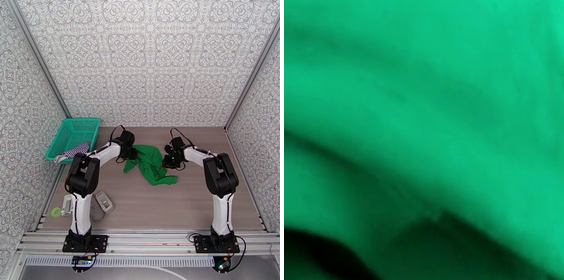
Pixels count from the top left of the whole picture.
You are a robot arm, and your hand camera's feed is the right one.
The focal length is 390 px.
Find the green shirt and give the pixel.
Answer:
[424, 134]

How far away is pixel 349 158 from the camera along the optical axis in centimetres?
9.5

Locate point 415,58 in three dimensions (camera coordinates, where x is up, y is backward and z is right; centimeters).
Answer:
(2.4, -11.1, -0.2)

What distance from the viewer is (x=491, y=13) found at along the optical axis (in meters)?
0.126

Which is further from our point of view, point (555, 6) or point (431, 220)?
point (555, 6)

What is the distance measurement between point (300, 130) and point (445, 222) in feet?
0.151

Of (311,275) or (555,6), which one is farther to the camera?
(555,6)

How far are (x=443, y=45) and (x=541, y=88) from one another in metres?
0.039

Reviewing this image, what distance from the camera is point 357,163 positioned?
0.096m

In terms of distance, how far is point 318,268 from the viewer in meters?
0.092

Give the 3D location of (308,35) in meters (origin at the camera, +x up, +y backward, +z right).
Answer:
(0.030, -0.101, -0.031)

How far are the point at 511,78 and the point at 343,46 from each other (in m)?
0.055

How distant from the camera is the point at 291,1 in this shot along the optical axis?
0.100 m

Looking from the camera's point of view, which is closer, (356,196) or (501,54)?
(356,196)

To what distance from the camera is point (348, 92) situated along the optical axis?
0.324ft

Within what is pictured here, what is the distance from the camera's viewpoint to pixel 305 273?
0.090 m

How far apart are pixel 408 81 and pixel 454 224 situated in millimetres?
42

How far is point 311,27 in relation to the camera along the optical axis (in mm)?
101
